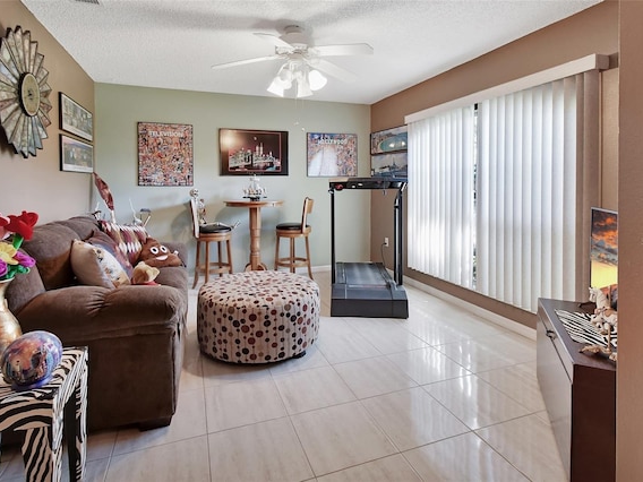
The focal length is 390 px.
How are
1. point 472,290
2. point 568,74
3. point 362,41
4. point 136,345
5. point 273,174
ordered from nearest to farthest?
point 136,345
point 568,74
point 362,41
point 472,290
point 273,174

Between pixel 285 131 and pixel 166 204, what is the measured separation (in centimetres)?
180

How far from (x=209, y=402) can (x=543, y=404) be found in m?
1.83

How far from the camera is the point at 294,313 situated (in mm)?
2622

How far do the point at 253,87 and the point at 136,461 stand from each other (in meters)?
4.02

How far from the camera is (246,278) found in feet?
10.1

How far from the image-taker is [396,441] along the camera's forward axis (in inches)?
70.9

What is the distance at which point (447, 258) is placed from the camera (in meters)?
4.07

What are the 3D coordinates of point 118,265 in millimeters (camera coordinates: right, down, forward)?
(-1295, 155, 2453)

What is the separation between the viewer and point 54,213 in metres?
3.12

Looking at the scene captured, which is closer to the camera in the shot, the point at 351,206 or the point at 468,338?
the point at 468,338

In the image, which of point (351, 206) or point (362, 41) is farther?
point (351, 206)

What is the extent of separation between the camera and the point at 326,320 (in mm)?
3532

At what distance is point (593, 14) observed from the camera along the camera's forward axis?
2550 mm

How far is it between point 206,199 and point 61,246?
2.84 m

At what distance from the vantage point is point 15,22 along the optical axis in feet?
7.94

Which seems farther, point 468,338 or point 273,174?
point 273,174

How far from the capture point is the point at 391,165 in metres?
5.11

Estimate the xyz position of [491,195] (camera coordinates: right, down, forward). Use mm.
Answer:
(1493, -402, 3396)

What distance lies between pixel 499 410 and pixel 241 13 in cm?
294

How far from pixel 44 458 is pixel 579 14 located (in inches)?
147

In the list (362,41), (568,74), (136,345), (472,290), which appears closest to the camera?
(136,345)

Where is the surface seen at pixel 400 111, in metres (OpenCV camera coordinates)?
(0.98, -1.62, 4.82)
